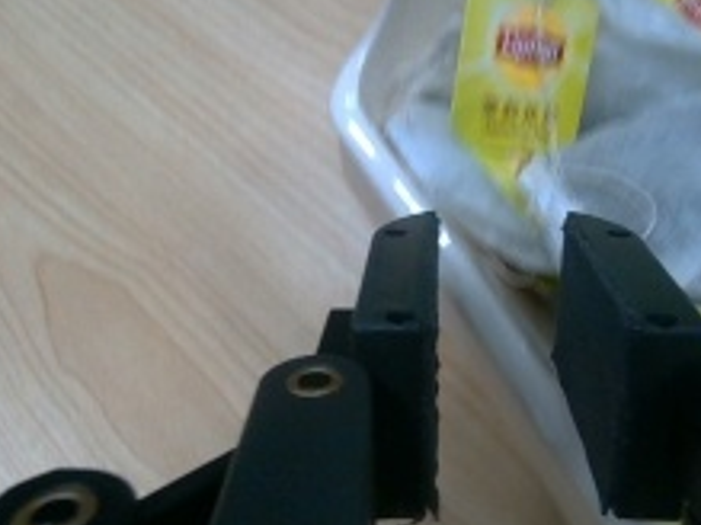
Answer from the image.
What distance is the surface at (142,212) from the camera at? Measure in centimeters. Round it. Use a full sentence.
Looking through the camera, the surface at (142,212) is about 20 cm away.
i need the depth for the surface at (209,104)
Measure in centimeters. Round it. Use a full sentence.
The z-distance from the camera to the surface at (209,104) is 22 cm.
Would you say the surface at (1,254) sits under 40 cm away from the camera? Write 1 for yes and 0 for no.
1
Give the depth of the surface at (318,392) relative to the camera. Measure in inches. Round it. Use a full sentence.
The range from the camera to the surface at (318,392) is 3 in.
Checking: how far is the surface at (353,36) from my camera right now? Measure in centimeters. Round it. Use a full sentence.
The camera is separated from the surface at (353,36) by 24 cm.
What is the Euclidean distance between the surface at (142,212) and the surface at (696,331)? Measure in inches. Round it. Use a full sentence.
Between the surface at (142,212) and the surface at (696,331), the distance is 6 in.
